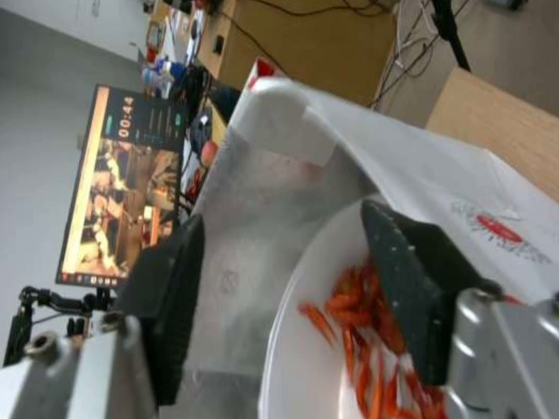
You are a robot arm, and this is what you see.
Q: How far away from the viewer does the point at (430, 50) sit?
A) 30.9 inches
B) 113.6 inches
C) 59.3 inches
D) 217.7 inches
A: C
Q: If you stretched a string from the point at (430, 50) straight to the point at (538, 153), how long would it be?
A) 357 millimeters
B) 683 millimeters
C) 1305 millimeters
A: C
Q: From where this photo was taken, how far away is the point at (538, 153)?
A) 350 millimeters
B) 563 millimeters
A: A
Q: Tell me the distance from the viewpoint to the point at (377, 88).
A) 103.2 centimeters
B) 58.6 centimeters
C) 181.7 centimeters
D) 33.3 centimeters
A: C
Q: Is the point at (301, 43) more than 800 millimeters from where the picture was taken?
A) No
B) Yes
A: B
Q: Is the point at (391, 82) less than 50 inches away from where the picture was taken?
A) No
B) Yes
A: A
